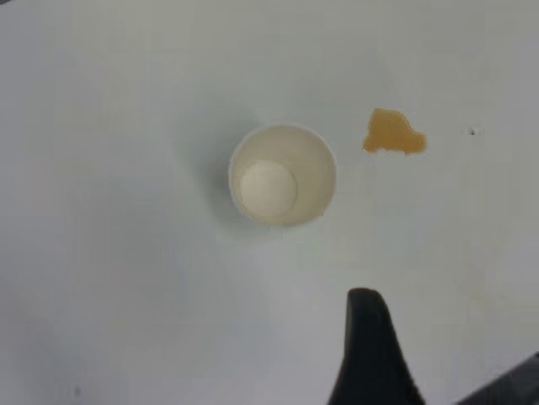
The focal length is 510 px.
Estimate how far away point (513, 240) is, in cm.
56.6
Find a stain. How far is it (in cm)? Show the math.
Position in the image: (392, 132)
Edge pixels: (369, 130), (419, 132)
Apparent size = √((419 - 369)² + (132 - 130)²) = 50 px
Real size ≈ 5.6 cm
Depth = focal length · real size / apparent size = 510 · 5.6 / 50 = 57.1 cm
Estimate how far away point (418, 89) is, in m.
0.569
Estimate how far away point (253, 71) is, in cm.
54.7
